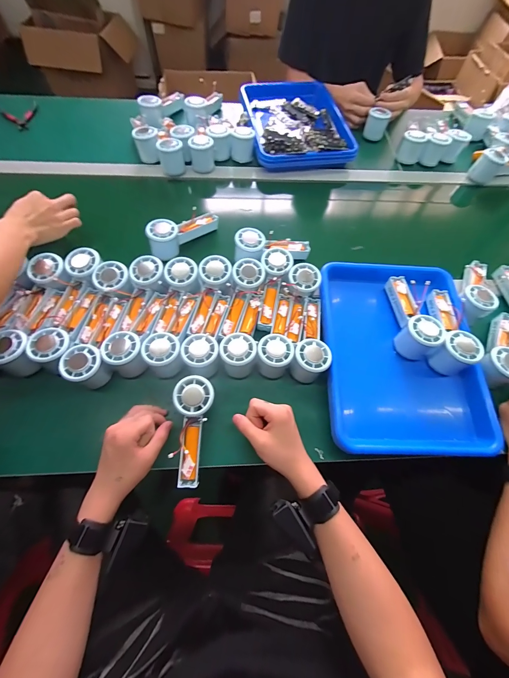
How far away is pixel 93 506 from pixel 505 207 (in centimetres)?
125.7

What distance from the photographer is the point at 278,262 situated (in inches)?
19.85

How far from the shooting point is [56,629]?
1.011 ft

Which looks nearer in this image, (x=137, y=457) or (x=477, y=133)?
(x=137, y=457)

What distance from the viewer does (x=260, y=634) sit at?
0.36 meters

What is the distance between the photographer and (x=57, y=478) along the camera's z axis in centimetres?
54.4

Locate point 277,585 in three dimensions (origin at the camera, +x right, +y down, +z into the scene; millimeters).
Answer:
(34, 358, 403)

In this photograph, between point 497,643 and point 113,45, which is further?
point 113,45

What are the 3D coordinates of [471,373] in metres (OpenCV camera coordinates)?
(0.356, 0.056, 0.458)

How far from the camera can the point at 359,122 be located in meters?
0.79

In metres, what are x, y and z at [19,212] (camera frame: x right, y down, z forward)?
(-0.401, -0.216, 0.474)

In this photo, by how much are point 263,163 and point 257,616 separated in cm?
85.9

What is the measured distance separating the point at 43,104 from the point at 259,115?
1.910 ft

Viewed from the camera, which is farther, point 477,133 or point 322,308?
point 477,133

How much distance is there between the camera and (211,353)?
1.401 feet

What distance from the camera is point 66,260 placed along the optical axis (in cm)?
47.8

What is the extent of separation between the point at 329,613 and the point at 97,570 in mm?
321

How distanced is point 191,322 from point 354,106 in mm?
782

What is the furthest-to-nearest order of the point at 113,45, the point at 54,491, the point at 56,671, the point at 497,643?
the point at 113,45 > the point at 54,491 > the point at 497,643 > the point at 56,671

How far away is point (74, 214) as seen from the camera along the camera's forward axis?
535mm

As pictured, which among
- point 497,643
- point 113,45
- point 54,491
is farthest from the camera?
point 113,45

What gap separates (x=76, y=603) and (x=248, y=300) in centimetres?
45.8

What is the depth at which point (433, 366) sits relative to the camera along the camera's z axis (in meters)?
0.47
